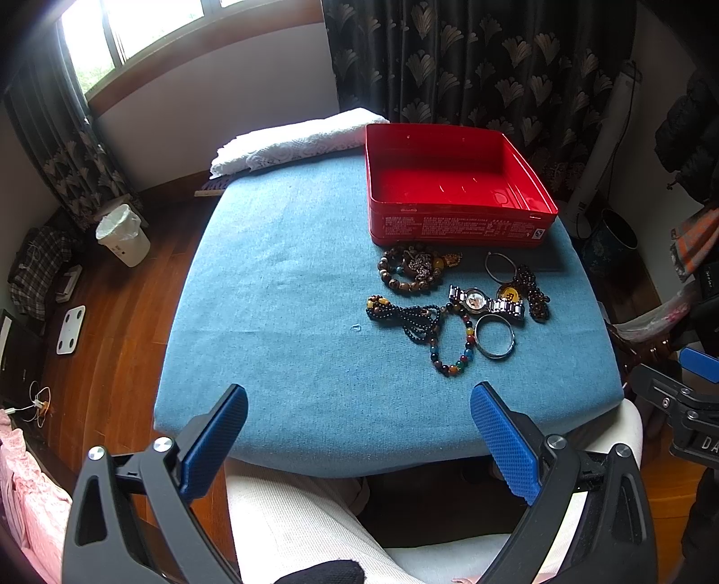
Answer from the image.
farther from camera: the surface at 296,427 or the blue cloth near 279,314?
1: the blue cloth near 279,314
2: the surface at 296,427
1
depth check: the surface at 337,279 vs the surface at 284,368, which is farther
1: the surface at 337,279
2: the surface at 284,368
1
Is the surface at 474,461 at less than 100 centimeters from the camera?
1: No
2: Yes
2
